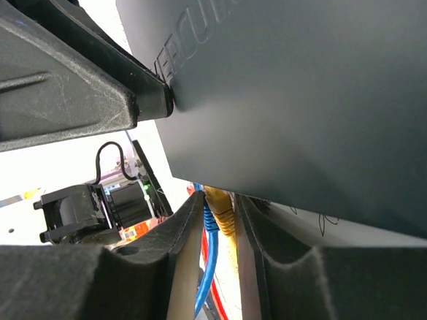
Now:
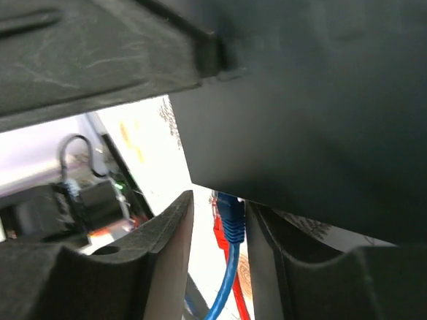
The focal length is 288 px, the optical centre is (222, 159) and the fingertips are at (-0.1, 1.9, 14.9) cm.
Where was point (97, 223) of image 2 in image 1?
[126, 220]
